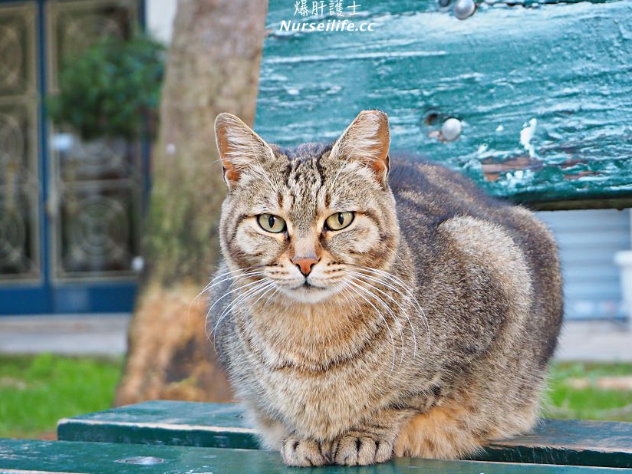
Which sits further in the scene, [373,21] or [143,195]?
[143,195]

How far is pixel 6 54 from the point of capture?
10914mm

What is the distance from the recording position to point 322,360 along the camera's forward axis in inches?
76.8

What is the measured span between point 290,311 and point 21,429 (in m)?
3.28

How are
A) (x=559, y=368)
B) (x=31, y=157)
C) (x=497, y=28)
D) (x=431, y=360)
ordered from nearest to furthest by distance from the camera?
(x=431, y=360), (x=497, y=28), (x=559, y=368), (x=31, y=157)

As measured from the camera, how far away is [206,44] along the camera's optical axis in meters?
4.82

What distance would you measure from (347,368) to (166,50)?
7610 millimetres

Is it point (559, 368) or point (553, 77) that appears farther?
point (559, 368)

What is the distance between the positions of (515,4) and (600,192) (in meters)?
0.53

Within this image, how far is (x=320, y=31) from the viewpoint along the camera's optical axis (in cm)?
246

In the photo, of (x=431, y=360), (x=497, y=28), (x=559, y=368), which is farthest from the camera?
(x=559, y=368)

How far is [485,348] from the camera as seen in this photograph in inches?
79.6

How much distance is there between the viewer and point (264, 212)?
2.00 metres

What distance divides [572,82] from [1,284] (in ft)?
32.1

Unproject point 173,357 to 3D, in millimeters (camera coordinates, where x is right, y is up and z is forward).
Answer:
(-717, -605, 4561)

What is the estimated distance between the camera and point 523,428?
205 cm

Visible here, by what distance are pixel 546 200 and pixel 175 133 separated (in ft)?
9.72

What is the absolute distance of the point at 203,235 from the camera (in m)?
4.70

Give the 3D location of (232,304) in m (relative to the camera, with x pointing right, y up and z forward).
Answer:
(-0.20, -0.16, 2.13)

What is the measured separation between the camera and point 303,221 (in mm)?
1960

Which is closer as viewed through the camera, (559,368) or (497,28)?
(497,28)

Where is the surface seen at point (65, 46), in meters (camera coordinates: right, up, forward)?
(-2.96, 2.25, 10.69)

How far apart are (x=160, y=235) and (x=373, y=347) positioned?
9.85 feet
